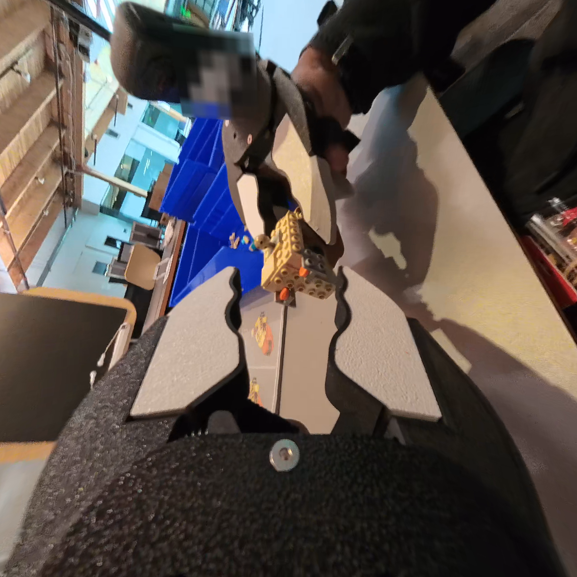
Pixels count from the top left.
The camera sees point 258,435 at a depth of 5 cm.
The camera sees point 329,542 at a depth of 4 cm.
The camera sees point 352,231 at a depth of 27 cm.
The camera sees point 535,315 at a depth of 14 cm.
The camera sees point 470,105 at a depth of 30 cm.
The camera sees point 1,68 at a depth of 345 cm.
